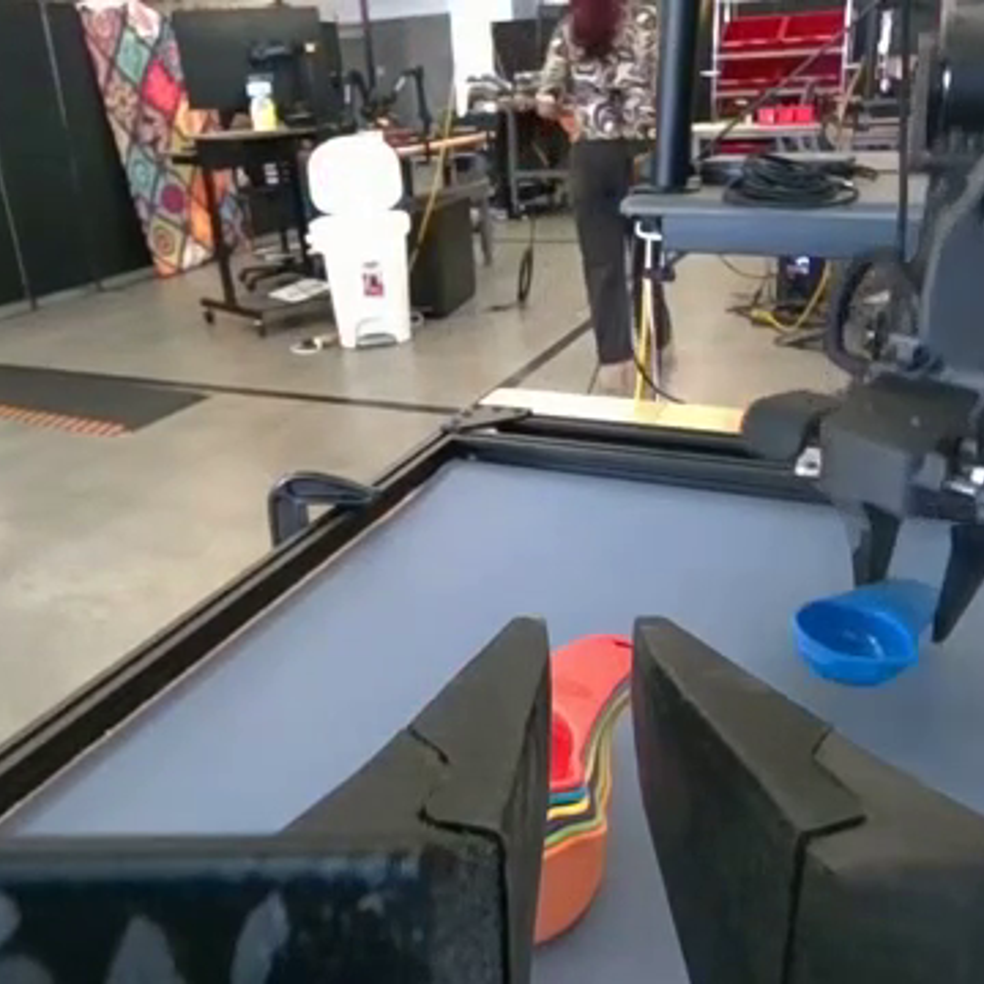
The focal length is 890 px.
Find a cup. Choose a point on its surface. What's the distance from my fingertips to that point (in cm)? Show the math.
Where the fingertips would meet: at (592, 655), depth ≈ 11.0 cm
Cup: at (862, 635), depth ≈ 44.5 cm
Ahead = object depth - fingertip depth = 44.5 - 11.0 = 33.5 cm
Right of the fingertips ≈ 16.7 cm
Down from the fingertips ≈ 4.9 cm
Straight-line distance = √(ahead² + right² + down²) = √(33.5² + 16.7² + 4.9²) = 37.8 cm
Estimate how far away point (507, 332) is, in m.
4.185
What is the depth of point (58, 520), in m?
2.659
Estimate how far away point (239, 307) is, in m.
4.649
